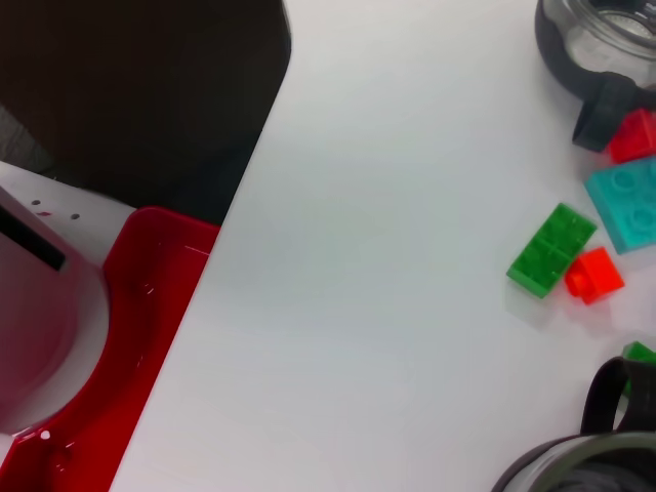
What is the maximum extent of the green block near <552, 249>?
Answer: 1.4 inches
Work out how far the teacup near <600, 35> is from the camera's viewpoint.
Answer: 8.4 inches
Quick check: width of the green block near <552, 249>?
Answer: 0.6 inches
For the log: distance between the teacup near <600, 35> and the green block near <552, 249>?
Answer: 3.0 inches
